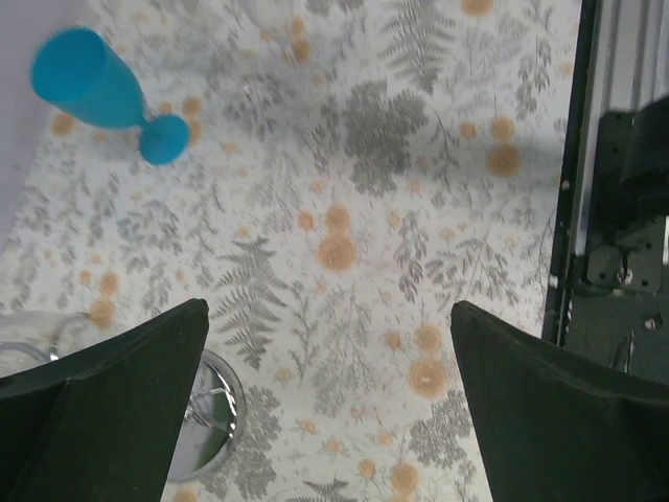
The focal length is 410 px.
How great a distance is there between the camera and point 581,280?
42.7 centimetres

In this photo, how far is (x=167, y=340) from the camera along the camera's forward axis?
4.53 inches

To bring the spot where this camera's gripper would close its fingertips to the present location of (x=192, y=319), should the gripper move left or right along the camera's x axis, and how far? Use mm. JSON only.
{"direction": "left", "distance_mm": 44}

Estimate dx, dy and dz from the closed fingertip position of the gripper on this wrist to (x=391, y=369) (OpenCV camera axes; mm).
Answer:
(64, 106, 298)

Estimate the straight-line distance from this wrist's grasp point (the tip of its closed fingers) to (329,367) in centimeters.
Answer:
32.7

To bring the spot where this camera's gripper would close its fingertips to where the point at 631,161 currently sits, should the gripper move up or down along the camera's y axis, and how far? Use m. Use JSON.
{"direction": "up", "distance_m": 0.097}

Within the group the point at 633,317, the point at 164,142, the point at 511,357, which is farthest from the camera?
the point at 164,142

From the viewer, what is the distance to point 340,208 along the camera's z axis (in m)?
0.49

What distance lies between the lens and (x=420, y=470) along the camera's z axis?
1.389ft

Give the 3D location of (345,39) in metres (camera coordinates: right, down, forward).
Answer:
(0.011, -0.286, 0.533)

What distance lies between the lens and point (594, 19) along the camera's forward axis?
48.9 cm

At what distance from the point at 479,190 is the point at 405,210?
0.09 metres

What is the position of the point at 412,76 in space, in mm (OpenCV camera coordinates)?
(94, -225, 507)

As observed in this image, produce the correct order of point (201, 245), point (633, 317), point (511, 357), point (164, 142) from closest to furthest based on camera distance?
point (511, 357), point (633, 317), point (201, 245), point (164, 142)

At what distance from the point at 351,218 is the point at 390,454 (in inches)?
10.46

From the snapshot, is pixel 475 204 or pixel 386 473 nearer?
pixel 386 473

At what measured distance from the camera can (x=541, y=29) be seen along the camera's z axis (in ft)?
1.61

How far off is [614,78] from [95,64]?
1.898 feet

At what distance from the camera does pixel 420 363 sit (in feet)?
1.45

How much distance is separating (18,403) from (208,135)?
52.7 cm

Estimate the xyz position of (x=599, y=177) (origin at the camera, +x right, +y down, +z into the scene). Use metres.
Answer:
(0.287, -0.086, 0.440)

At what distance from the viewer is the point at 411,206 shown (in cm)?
47.7

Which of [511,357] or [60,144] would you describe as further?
[60,144]

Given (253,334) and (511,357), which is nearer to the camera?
(511,357)

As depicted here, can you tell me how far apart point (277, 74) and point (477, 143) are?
275mm

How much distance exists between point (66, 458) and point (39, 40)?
0.73m

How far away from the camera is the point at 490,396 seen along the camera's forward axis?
0.11m
